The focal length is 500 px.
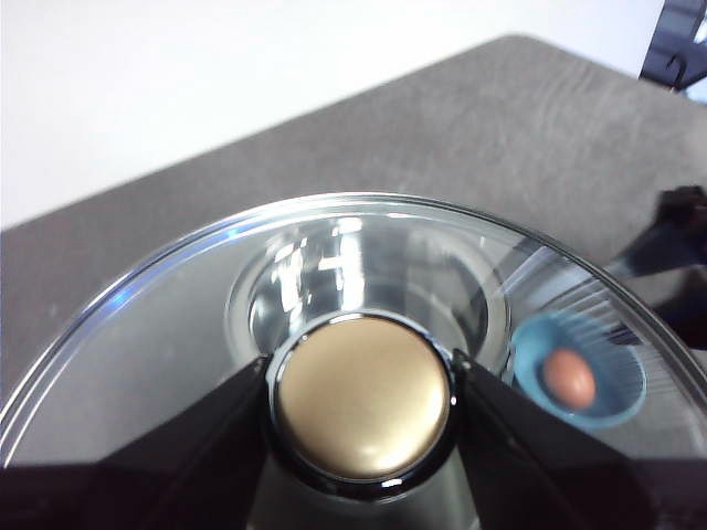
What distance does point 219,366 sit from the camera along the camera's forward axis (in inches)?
7.66

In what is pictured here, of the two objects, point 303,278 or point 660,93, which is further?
point 660,93

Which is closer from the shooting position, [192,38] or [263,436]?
[263,436]

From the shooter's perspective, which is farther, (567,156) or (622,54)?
(622,54)

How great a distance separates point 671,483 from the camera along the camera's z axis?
54 mm

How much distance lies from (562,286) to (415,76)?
861 millimetres

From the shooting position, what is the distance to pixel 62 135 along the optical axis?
0.702 metres

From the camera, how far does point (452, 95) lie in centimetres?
91.7

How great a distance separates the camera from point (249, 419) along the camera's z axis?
103 mm

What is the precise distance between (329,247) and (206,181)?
2.067ft

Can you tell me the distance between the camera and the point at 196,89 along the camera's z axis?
773mm

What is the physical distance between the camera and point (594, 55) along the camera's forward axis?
4.279 feet

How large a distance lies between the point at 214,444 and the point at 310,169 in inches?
28.43

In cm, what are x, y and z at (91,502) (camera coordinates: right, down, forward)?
(-2.9, 2.5, 5.4)

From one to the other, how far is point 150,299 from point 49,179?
677 millimetres

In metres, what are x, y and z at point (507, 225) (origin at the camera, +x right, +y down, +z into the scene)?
(0.057, -0.016, 0.195)

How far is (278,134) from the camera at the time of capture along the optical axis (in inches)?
33.74

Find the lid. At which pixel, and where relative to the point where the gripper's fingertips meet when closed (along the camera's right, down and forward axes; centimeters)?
(166, 332), offset (-7.2, -0.2, 5.3)
